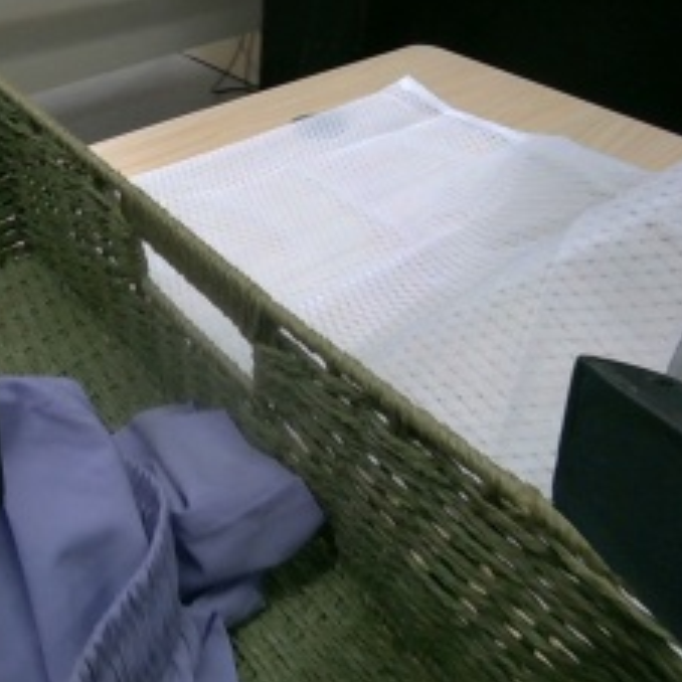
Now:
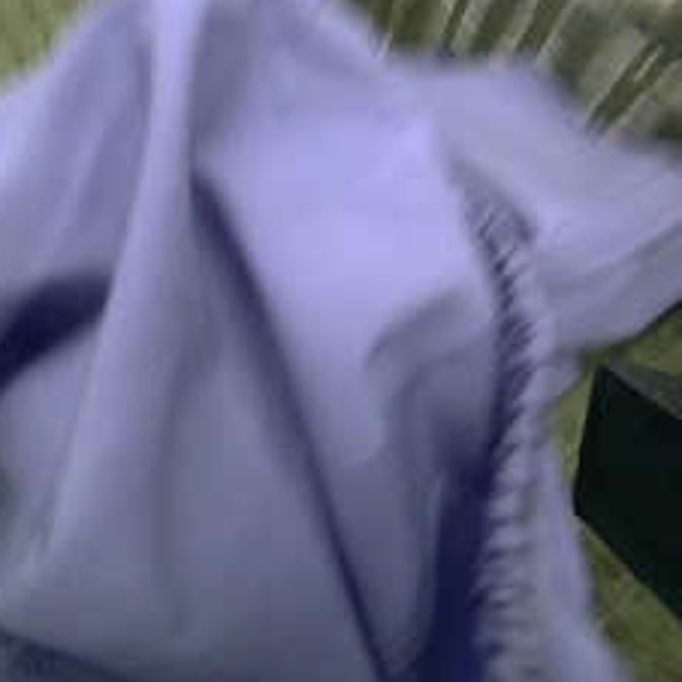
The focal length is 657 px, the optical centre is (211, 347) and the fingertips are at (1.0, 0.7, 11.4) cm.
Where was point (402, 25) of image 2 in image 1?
[177, 384]
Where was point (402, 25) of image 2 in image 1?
[177, 384]
